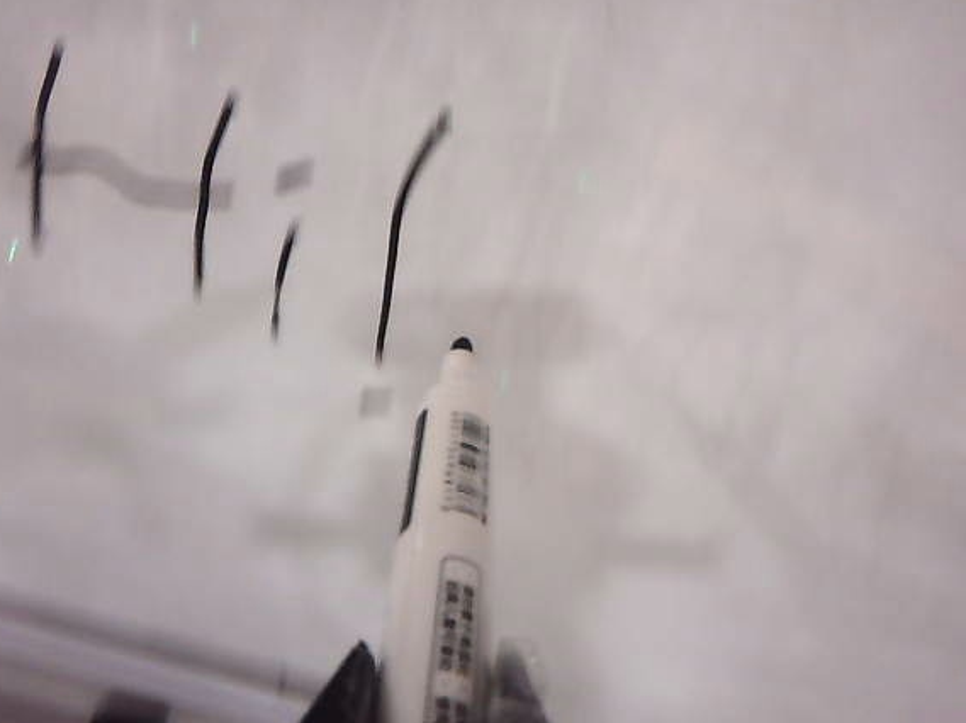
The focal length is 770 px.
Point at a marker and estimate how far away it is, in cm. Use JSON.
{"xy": [432, 700], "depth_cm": 8.9}
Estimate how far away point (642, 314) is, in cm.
25.3
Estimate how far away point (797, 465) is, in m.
0.276
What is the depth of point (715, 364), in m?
0.259
